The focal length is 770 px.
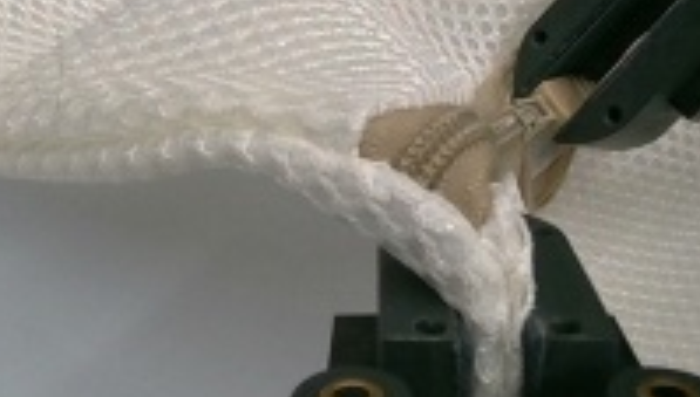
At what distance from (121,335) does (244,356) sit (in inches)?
0.87

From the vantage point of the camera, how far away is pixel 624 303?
0.476ft

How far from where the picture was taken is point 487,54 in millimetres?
143

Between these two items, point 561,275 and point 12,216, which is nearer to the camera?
point 561,275

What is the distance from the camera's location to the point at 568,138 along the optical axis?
121 millimetres

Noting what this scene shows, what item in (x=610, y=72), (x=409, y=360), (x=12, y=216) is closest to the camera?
(x=409, y=360)

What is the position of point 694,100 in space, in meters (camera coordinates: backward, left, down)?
(-0.111, -0.051, -0.015)

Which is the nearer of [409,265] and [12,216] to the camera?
[409,265]

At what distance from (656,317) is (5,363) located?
119 mm

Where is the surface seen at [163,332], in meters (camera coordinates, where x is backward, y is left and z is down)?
(-0.139, 0.034, 0.024)

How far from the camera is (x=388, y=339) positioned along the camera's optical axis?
0.073 metres

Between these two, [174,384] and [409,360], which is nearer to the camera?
[409,360]

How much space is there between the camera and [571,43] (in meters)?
0.120

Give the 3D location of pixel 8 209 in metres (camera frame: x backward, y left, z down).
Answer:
(-0.149, 0.065, 0.002)

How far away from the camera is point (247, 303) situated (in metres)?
0.145

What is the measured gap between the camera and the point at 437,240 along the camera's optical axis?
0.253ft

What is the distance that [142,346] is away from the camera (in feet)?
0.450

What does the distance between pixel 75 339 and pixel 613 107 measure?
0.099m

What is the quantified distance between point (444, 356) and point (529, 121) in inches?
2.42

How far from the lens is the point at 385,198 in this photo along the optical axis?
3.08 inches

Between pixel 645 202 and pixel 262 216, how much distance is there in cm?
8.1

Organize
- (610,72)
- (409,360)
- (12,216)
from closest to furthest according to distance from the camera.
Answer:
(409,360)
(610,72)
(12,216)
